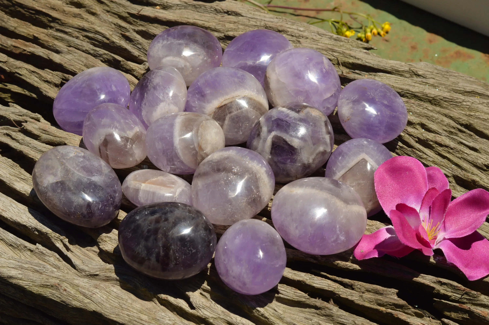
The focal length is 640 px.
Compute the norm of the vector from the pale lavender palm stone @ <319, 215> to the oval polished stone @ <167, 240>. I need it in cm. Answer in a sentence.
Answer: That's roughly 7.9 centimeters.
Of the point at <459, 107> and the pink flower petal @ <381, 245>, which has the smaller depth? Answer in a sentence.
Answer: The nearer one is the pink flower petal @ <381, 245>.
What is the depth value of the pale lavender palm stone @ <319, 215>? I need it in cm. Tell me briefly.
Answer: Approximately 33.3 centimeters.
